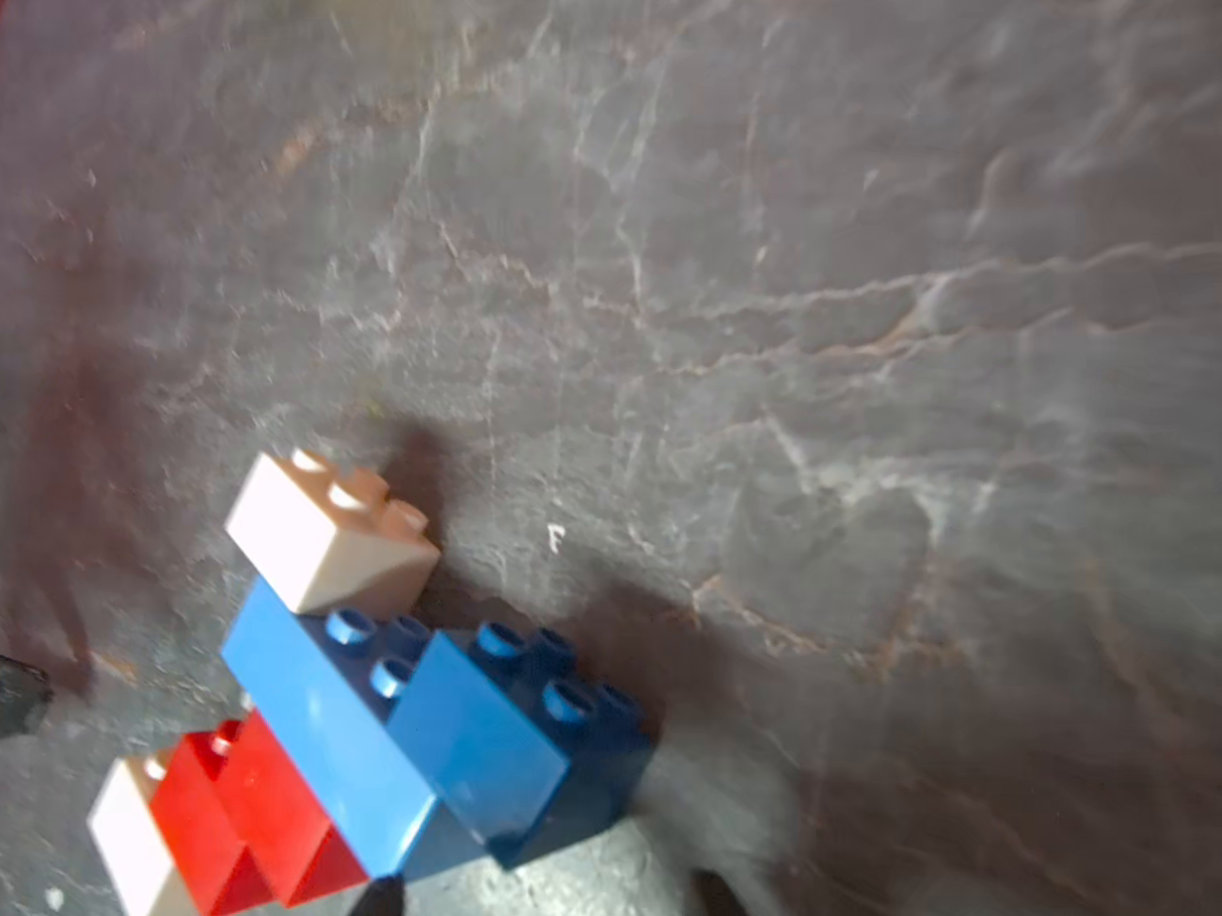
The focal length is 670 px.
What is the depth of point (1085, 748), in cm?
8.9
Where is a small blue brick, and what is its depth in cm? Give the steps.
Location: (324, 672)
Edges: (306, 617), (470, 859)
Span in the image = sqrt((470 - 306)**2 + (859 - 617)**2) = 292 px
Physical span ~ 5.2 cm
Depth = focal length * physical span / span in the image = 670 * 5.2 / 292 = 11.9 cm
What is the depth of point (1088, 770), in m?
0.089
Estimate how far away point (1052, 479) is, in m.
0.095
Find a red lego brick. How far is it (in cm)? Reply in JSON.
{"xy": [218, 870], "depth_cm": 13.2}
